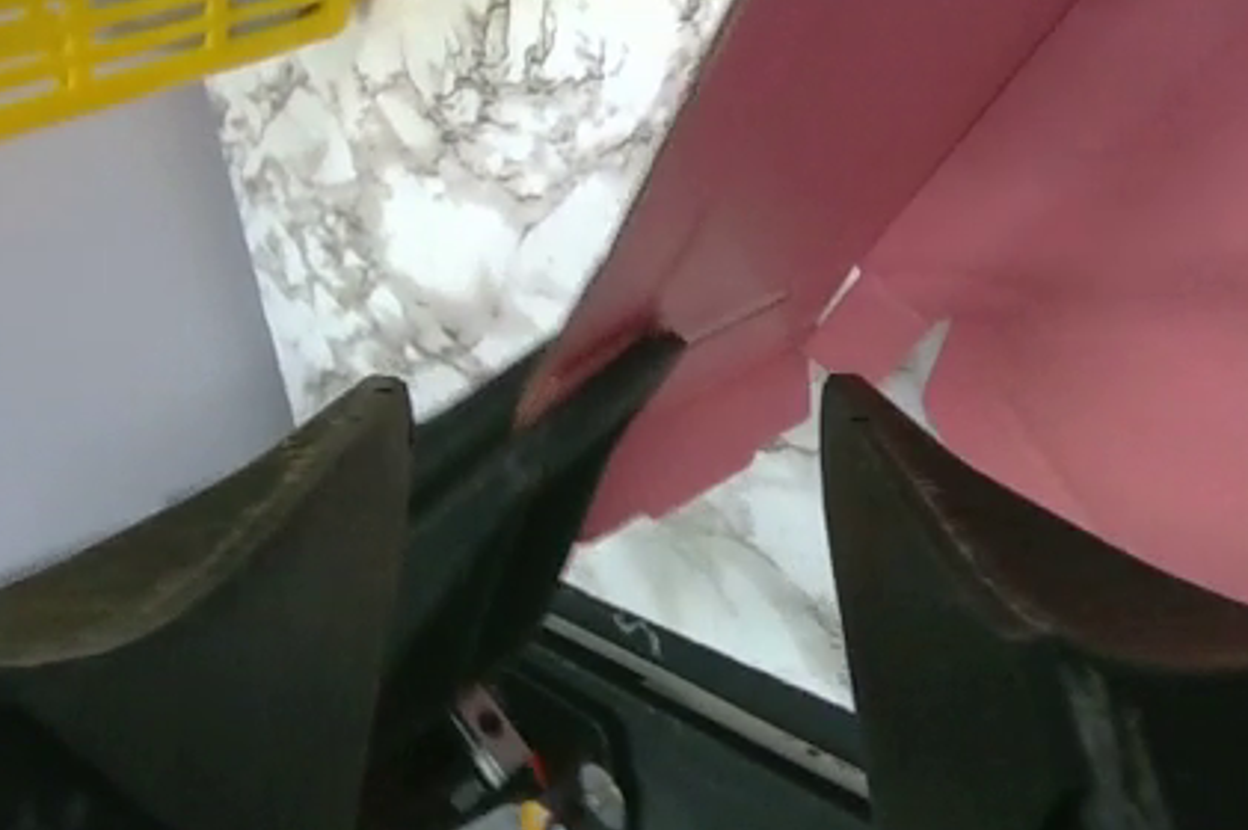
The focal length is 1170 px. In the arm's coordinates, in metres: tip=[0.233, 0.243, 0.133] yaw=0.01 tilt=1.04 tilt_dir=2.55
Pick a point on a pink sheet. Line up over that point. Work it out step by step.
Pink sheet: at (1228, 158)
Spot straight below the gripper: (1156, 220)
Gap right in the picture ≈ 0.011 m
Gap up in the picture ≈ 0.014 m
Picture right, in the arm's axes = (cos(yaw), sin(yaw)) = (cos(0.01), sin(0.01)) = (1.000, 0.010)
Picture up, in the arm's axes = (-sin(yaw), cos(yaw)) = (-0.010, 1.000)
Move = gap right × picture right + gap up × picture up = 0.011 × (1.000, 0.010) + 0.014 × (-0.010, 1.000) = (0.011, 0.014) m
New position = tip + move = (0.233, 0.243) + (0.011, 0.014) = (0.244, 0.257) m
Distance to move = √(0.011² + 0.014²) = 0.018 m
Lined up before moving (within 0.02 m)? 0.018 < 0.02, so yes
